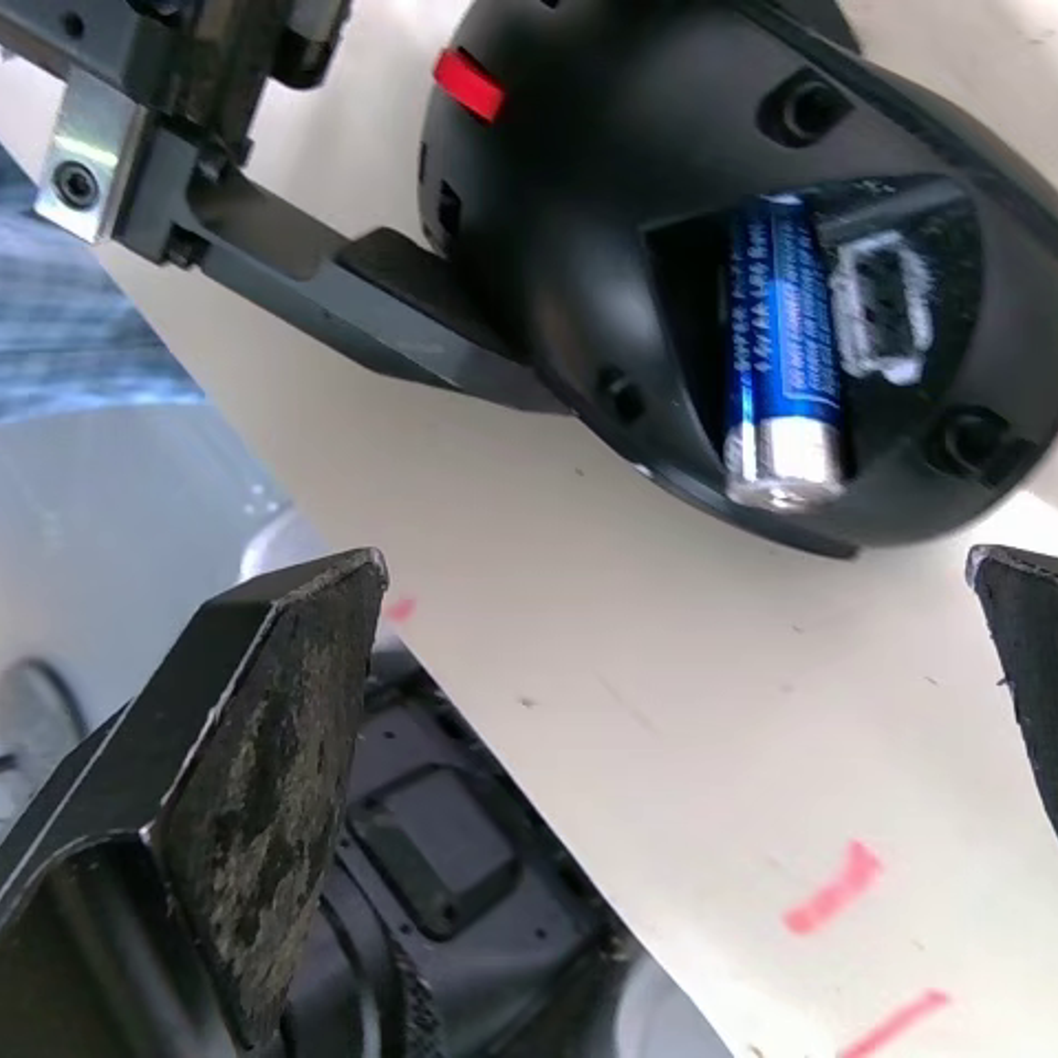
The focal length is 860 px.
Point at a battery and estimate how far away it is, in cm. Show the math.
Position in the image: (776, 351)
Edges: (771, 197), (786, 514)
Apparent span = √((786 - 771)² + (514 - 197)²) = 317 px
Actual span ≈ 4.1 cm
Depth = focal length · actual span / apparent span = 860 · 4.1 / 317 = 11.1 cm
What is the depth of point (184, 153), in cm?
12.2
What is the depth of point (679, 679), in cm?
15.0
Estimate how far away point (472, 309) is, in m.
0.14
